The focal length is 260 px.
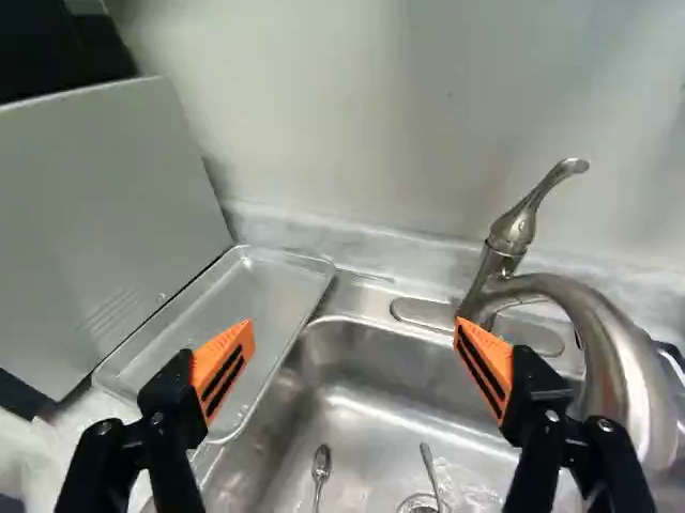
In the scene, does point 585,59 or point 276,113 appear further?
point 276,113

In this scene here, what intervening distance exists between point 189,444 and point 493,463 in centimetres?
52.5

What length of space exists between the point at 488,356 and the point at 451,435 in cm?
43.6

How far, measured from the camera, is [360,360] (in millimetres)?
470

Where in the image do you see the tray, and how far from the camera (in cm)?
(252,294), 47.6 cm

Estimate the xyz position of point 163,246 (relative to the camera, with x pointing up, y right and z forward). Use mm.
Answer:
(32, -293, 394)

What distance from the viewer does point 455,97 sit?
0.324m

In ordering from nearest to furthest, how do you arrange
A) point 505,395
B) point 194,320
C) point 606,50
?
point 505,395
point 606,50
point 194,320

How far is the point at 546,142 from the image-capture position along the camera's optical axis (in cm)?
32.5

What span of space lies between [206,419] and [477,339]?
15.0cm

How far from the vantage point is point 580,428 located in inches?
4.07

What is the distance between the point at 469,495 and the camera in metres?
0.417

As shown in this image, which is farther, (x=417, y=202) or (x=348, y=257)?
(x=348, y=257)

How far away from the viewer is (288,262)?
0.525m

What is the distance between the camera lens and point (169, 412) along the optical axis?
104 millimetres

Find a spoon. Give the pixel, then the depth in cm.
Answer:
(321, 467), 43.9 cm

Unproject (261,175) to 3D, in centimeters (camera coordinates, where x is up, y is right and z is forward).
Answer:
(17.4, -17.2, 48.5)

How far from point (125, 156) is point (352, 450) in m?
0.573

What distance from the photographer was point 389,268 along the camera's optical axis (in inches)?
19.61
